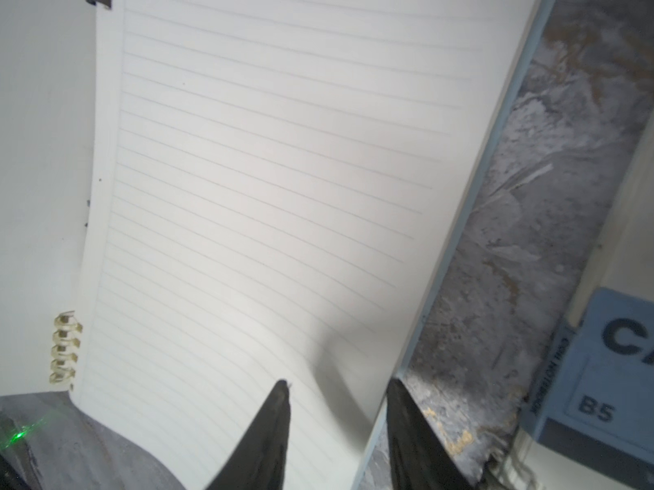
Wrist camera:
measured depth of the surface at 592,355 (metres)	0.085
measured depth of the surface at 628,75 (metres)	0.078
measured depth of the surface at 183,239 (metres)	0.137
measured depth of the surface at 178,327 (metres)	0.147
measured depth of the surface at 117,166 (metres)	0.149
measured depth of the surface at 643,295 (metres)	0.080
